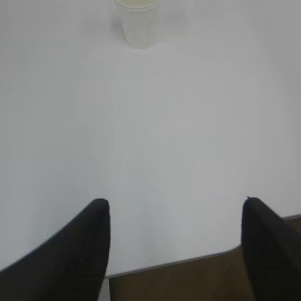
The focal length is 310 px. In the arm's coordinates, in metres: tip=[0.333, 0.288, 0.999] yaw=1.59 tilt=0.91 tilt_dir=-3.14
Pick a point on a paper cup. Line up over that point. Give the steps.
Paper cup: at (138, 24)
Spot straight below the gripper: (167, 288)
Error right in the image ≈ -0.049 m
Error up in the image ≈ 0.361 m
Image right, in the arm's axes = (cos(yaw), sin(yaw)) = (cos(1.59), sin(1.59)) = (-0.019, 1.000)
Image up, in the arm's axes = (-sin(yaw), cos(yaw)) = (-1.000, -0.019)
Move = error right × image right + error up × image up = -0.049 × (-0.019, 1.000) + 0.361 × (-1.000, -0.019) = (-0.360, -0.056) m
Goal = tip + move = (0.333, 0.288) + (-0.360, -0.056) = (-0.027, 0.232) m
Distance to move = √((-0.360)² + (-0.056)²) = 0.364 m
Lined up before the move (within 0.02 m)? 0.364 ≥ 0.02, so no
